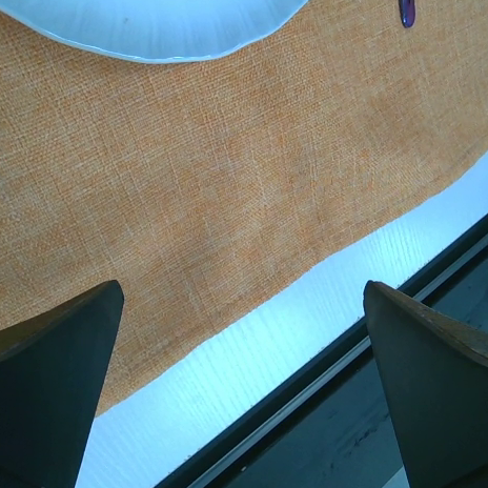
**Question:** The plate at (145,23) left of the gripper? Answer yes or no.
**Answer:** Yes

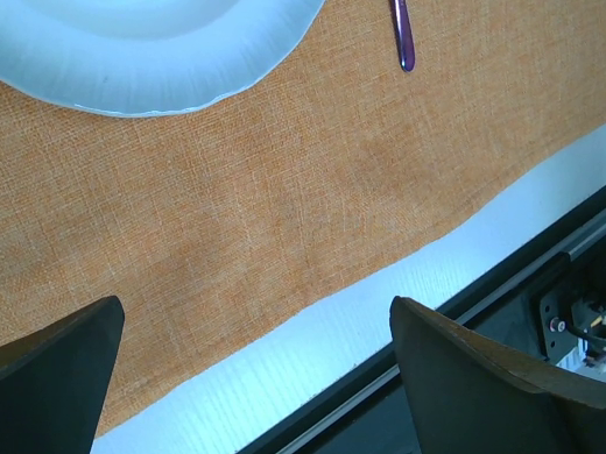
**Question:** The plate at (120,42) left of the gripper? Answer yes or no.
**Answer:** Yes

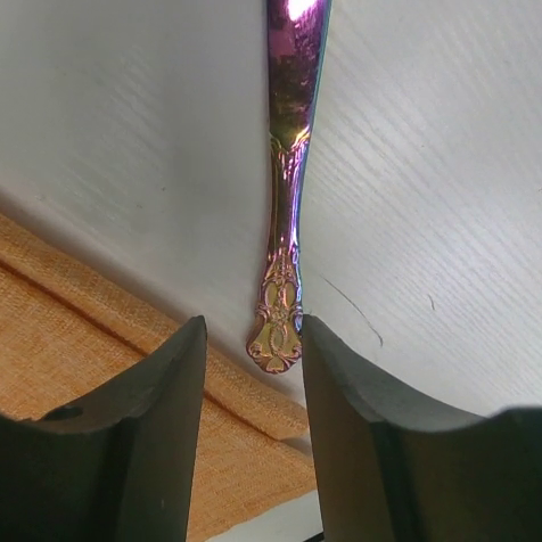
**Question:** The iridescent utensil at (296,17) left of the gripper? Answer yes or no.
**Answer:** No

